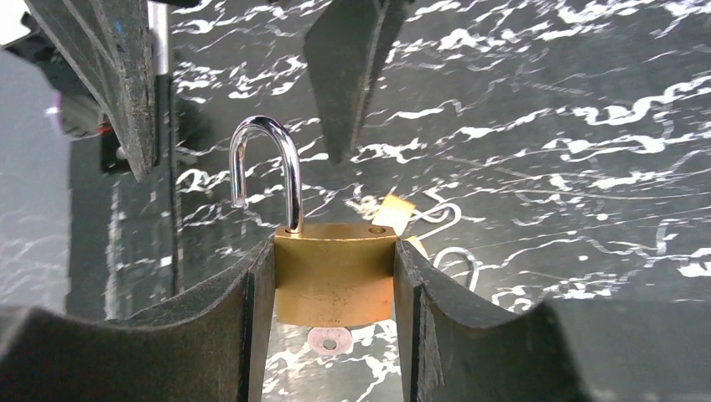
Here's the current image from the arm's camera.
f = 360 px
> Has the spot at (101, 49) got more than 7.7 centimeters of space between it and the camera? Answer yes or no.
yes
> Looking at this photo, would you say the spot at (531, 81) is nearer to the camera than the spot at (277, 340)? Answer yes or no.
no
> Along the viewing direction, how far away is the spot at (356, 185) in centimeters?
40 centimeters
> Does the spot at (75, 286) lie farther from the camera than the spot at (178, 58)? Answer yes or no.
no
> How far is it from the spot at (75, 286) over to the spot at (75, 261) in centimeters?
3 centimeters
